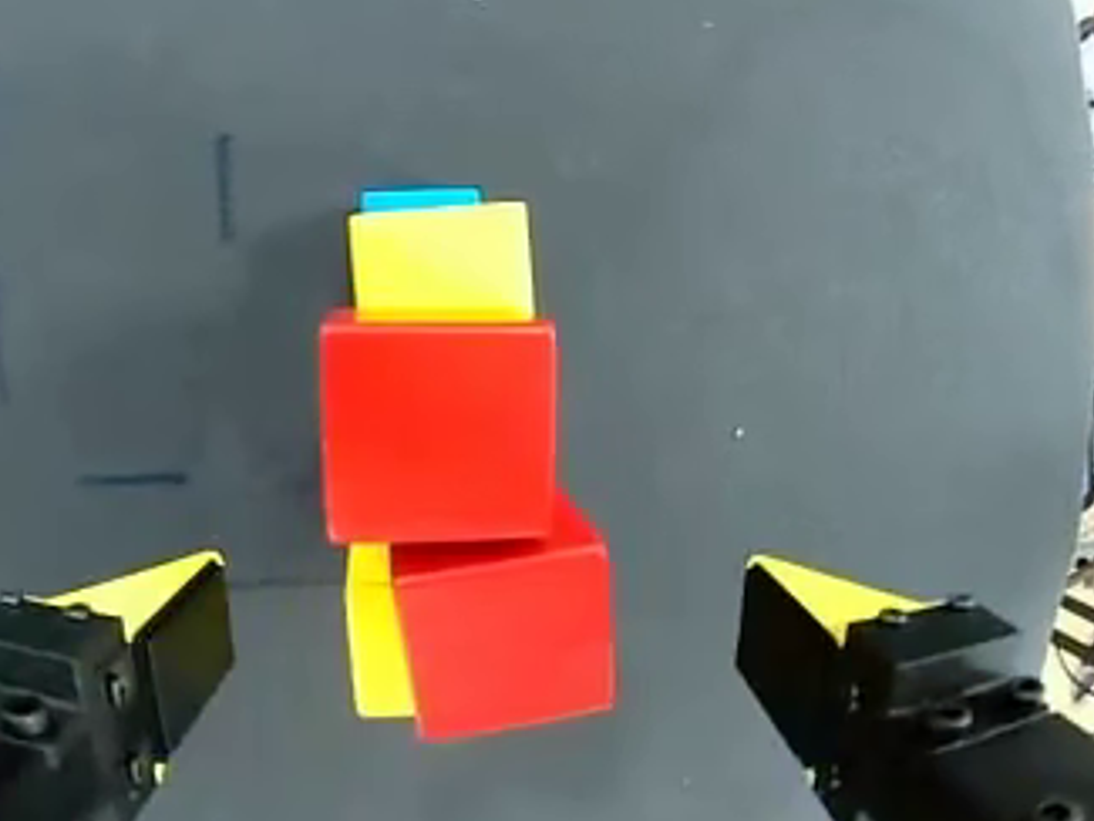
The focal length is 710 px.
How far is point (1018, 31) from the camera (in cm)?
23.5
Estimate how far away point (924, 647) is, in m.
0.060
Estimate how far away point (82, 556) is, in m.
0.197
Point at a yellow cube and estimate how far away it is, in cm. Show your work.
Location: (422, 260)
Opposite edges: (351, 262), (530, 262)
Size in the image = 530 - 351 = 179 px
Actual size ~ 3.0 cm
Distance from the camera = focal length * actual size / size in the image = 710 * 3.0 / 179 = 11.9 cm
